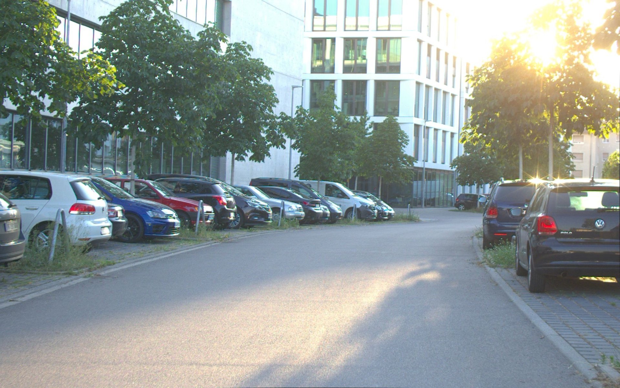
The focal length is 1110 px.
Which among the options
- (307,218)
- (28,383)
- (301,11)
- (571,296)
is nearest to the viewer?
(28,383)

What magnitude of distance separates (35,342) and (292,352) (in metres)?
2.33

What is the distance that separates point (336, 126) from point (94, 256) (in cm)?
3268

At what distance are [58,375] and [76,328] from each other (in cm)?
259

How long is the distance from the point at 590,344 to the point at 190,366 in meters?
3.72

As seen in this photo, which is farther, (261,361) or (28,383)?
(261,361)

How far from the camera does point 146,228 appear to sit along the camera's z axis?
24.3 metres

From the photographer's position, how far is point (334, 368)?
28.4 ft

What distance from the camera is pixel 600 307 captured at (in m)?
12.7

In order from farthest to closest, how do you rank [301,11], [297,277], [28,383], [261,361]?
[301,11]
[297,277]
[261,361]
[28,383]

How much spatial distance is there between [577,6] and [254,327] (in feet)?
33.2

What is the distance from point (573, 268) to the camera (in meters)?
13.6

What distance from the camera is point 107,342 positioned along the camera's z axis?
982 cm

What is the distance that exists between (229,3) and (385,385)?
46.9 meters

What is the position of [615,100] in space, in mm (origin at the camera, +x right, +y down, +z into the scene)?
(4987, -1447, 17917)

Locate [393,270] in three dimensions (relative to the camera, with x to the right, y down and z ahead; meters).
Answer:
(1.36, 1.26, 17.53)

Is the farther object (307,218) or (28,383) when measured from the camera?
(307,218)

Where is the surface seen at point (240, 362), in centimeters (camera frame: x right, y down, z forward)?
(-55, 137, 888)

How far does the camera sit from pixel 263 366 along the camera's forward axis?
872 cm

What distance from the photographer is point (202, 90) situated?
2780 cm

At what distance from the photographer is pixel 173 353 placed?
9302 mm

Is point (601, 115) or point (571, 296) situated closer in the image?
point (571, 296)

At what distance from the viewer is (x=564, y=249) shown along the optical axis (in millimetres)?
13768
